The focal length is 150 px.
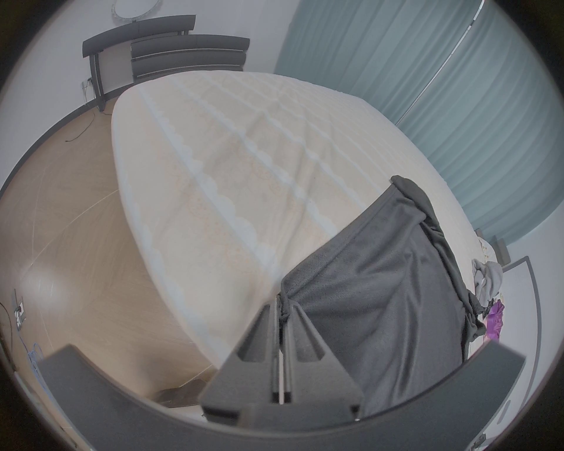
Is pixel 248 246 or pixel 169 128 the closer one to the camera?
pixel 248 246

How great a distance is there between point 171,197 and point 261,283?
110mm

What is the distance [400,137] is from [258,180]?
3.070ft

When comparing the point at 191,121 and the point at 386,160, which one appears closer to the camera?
the point at 191,121

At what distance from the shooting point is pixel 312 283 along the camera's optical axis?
12.4 centimetres

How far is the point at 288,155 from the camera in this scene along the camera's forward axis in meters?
0.188

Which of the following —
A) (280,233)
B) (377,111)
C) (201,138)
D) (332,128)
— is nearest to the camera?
(280,233)

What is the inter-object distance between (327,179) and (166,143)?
0.206 metres

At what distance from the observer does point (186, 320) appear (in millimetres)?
92

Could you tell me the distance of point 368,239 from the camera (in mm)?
165

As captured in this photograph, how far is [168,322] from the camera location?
1.163ft

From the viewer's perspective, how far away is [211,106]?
0.638 ft

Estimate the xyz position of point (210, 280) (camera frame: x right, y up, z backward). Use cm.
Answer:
(-5.3, -4.1, -10.3)

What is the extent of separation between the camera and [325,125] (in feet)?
0.912

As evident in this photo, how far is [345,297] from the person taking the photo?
0.416 ft

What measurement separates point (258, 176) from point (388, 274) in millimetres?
186

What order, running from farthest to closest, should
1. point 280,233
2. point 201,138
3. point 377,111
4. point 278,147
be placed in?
1. point 377,111
2. point 278,147
3. point 201,138
4. point 280,233

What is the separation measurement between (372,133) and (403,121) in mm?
1138

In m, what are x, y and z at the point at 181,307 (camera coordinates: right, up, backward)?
(-0.076, -0.062, -0.094)

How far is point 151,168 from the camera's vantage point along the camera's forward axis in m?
0.123

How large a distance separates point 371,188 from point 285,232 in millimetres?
180

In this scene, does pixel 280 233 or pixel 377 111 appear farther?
pixel 377 111

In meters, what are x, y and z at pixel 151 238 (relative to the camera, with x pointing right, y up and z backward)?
(-0.109, -0.011, -0.104)
